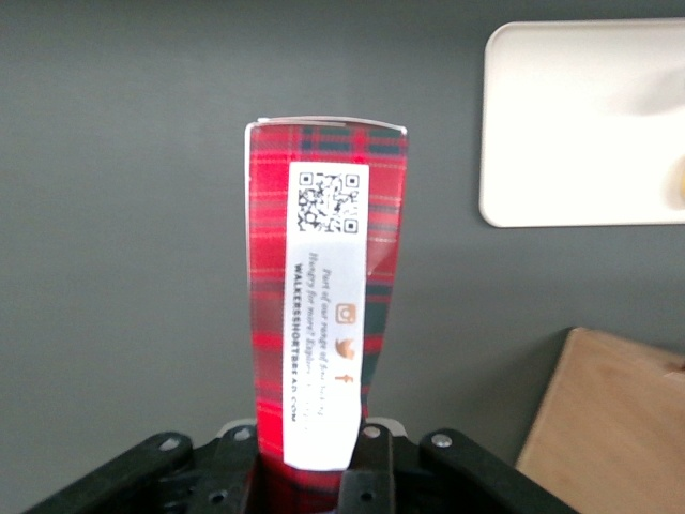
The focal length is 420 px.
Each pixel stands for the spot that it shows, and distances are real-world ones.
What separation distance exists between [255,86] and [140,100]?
0.153 m

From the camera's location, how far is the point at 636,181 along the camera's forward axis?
0.583 m

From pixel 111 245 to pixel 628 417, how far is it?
699 mm

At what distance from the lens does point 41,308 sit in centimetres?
59.9

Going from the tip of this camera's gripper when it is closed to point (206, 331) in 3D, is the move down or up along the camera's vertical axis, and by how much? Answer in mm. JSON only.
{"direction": "down", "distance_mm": 49}

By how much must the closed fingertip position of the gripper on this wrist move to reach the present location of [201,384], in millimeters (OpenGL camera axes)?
(-206, -133, -465)

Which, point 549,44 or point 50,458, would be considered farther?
point 50,458

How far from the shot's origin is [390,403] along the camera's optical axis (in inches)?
25.28

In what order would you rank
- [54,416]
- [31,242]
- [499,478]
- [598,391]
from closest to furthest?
[499,478] < [598,391] < [31,242] < [54,416]

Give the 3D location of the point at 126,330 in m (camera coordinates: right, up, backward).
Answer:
(-0.322, -0.100, -0.609)

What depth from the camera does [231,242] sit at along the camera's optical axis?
0.588m

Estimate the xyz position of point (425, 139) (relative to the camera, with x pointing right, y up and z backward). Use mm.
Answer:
(109, 168, -568)

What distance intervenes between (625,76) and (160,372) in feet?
2.558

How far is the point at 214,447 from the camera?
112 millimetres

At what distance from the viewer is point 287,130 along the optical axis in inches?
3.90

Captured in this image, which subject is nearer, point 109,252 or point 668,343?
point 109,252

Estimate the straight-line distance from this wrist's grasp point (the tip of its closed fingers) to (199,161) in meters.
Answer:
0.482

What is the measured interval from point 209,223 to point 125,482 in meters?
0.517

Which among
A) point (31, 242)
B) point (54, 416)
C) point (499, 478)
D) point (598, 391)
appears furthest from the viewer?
point (54, 416)

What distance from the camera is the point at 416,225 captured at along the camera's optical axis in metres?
0.590

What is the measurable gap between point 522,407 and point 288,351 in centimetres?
64.7

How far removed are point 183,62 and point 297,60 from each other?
149 millimetres

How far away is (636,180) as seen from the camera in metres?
0.583

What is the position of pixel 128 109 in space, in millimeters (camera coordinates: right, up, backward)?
(-289, 204, -550)

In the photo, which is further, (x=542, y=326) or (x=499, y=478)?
(x=542, y=326)

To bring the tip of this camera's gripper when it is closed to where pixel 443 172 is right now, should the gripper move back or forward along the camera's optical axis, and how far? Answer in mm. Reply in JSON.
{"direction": "forward", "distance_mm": 414}

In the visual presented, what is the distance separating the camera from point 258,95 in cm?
55.1
